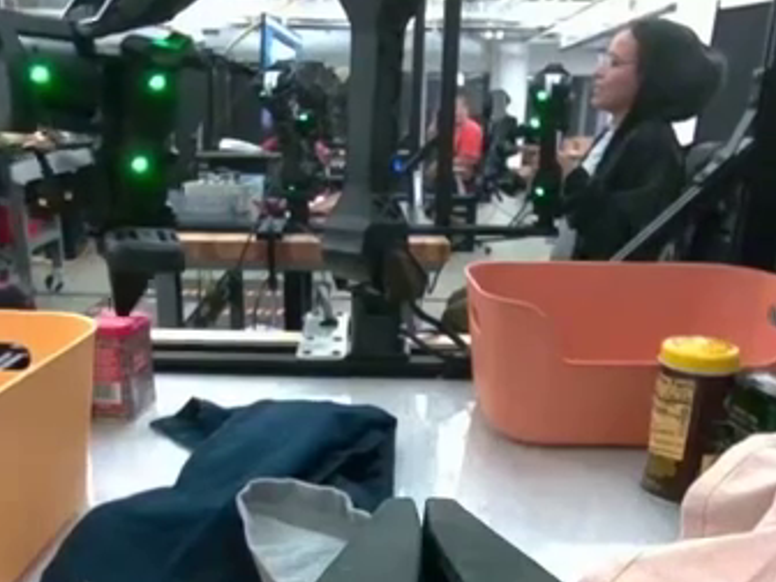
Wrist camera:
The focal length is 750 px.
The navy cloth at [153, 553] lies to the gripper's left.
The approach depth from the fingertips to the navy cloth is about 26.5 cm.
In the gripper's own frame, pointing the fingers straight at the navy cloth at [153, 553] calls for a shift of 12.3 cm to the left and 16.2 cm down.
